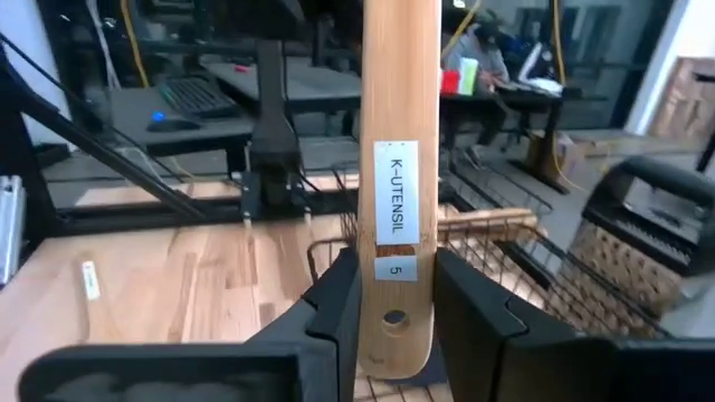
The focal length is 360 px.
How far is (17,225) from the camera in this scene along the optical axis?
1.702ft

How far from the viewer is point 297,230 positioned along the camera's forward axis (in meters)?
0.65

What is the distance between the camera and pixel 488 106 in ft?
10.94

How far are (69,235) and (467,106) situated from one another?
307.6 centimetres

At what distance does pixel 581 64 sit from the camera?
158.67 inches

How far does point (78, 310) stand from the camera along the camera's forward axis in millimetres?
444

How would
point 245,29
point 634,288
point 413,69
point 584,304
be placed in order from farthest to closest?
1. point 584,304
2. point 634,288
3. point 245,29
4. point 413,69

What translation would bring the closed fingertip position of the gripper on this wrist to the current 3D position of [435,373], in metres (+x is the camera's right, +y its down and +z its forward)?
(0.060, 0.158, 0.255)

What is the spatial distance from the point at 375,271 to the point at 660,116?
17.827 feet

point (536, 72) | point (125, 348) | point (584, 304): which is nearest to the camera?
point (125, 348)

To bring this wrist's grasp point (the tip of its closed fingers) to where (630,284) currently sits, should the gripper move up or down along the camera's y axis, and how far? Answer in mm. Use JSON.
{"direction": "down", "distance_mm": 61}

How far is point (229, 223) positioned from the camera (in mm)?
653

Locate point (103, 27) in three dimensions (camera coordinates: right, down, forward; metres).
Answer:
(-2.102, -1.386, 2.864)

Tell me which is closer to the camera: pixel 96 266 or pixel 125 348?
pixel 125 348

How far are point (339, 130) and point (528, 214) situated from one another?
343.8 centimetres

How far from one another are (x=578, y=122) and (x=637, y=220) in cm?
463.4

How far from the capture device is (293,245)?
604mm

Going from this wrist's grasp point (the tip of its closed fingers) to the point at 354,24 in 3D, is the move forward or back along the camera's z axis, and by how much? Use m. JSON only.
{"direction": "forward", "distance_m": 0.096}

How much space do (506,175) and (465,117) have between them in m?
0.68

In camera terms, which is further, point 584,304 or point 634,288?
point 584,304

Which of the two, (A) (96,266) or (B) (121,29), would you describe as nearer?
(A) (96,266)

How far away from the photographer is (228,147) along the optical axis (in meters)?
0.95

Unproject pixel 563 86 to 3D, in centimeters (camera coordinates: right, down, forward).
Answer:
(167.2, -95.7, 302.2)

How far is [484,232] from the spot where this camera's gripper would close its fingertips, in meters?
0.47

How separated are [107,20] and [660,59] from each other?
5.56 metres

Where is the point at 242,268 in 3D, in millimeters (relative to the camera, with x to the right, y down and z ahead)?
(-184, 103, 541)

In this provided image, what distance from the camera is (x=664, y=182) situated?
316 millimetres
